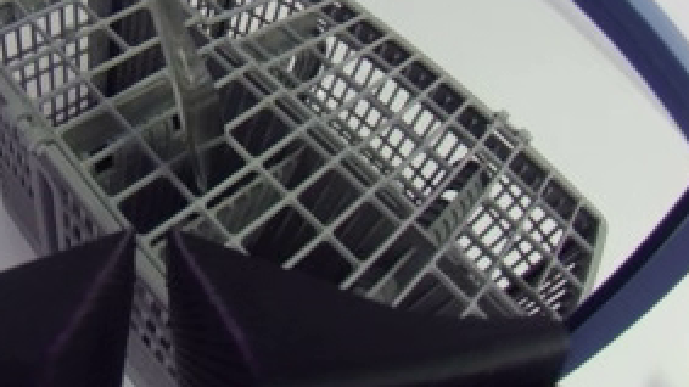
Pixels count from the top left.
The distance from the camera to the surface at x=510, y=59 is 19.2 in.
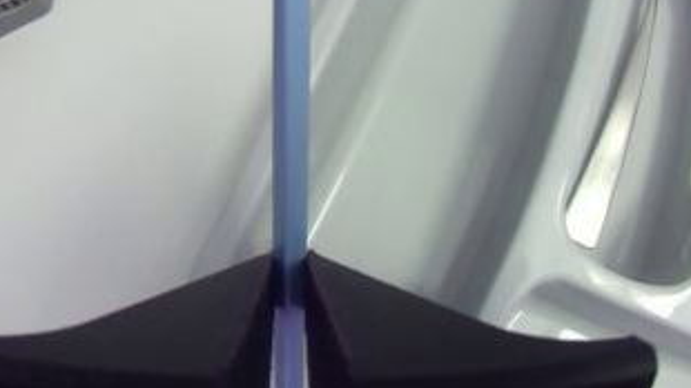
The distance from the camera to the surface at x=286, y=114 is 3.5 in.
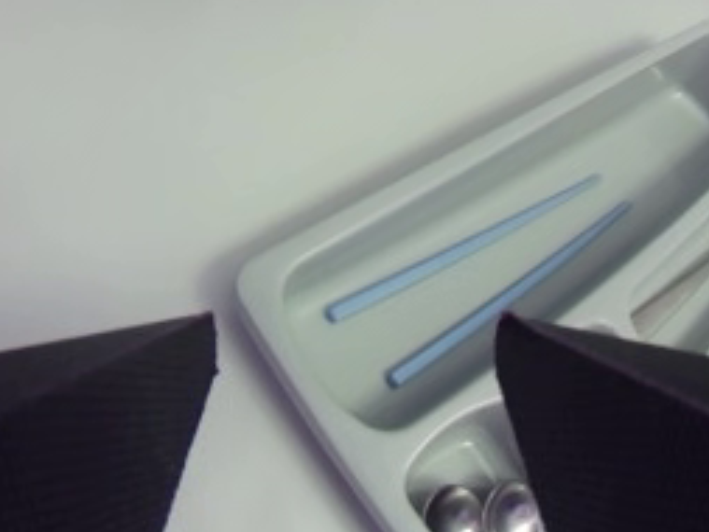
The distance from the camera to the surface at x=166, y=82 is 11.7 in.
